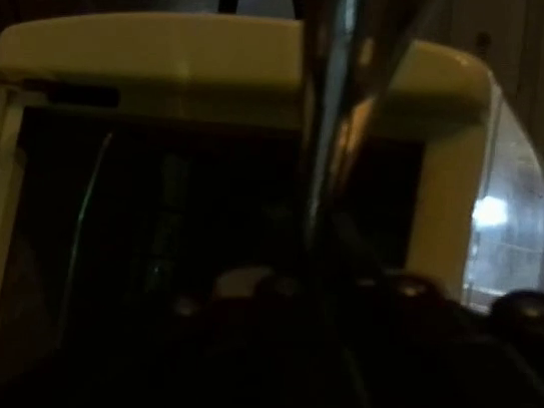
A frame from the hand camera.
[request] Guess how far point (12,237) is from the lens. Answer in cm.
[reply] Roughly 27.8 cm from the viewpoint.
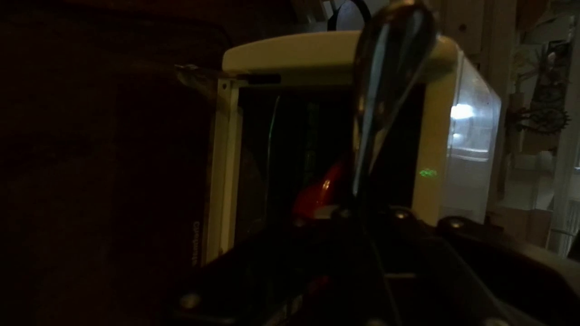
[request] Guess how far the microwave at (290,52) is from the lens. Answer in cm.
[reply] Roughly 23.3 cm from the viewpoint.
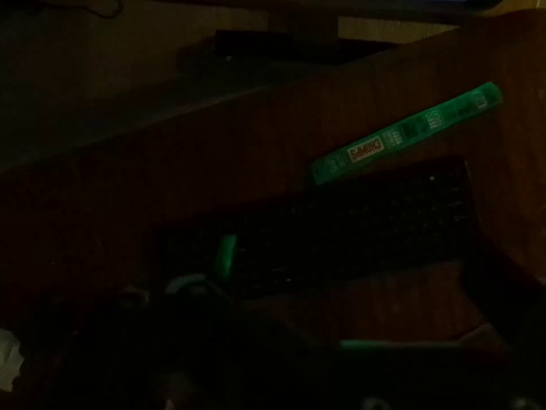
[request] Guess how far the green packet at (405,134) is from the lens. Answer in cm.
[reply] Roughly 55.1 cm from the viewpoint.
